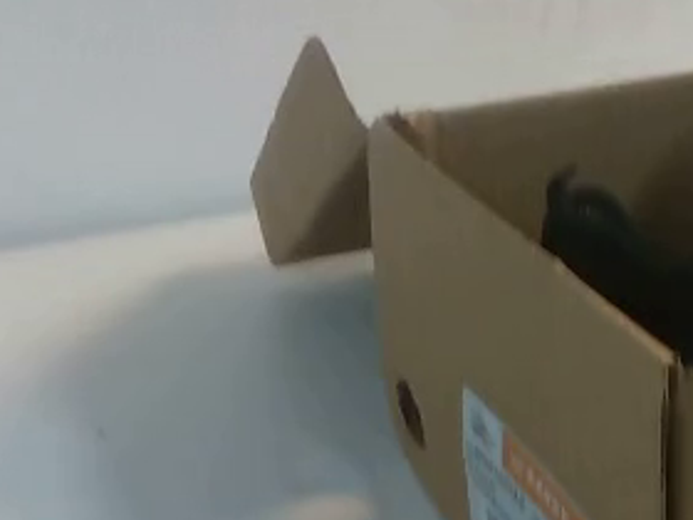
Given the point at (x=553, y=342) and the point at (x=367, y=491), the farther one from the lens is the point at (x=367, y=491).
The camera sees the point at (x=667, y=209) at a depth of 53.5 centimetres.
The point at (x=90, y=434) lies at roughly 57.0 centimetres from the camera.
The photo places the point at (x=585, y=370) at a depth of 34.7 centimetres.
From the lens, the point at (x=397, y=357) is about 50.7 centimetres away.
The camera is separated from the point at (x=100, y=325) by 66.7 centimetres.
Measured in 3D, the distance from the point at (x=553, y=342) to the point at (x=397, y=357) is 14.6 centimetres.
